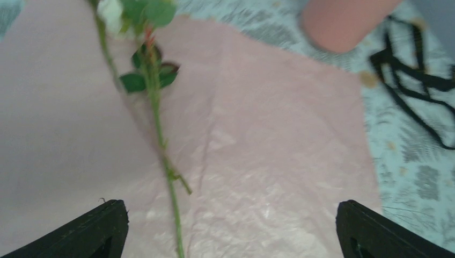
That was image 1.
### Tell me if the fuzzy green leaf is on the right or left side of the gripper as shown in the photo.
Left

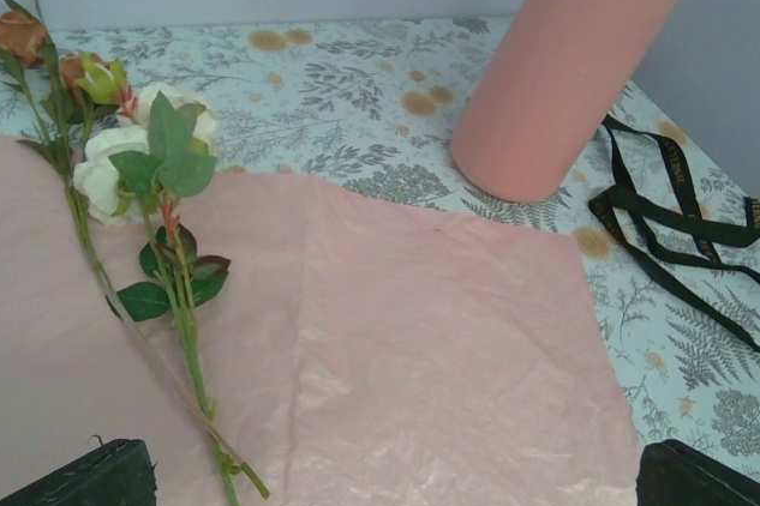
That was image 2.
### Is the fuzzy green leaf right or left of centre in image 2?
Left

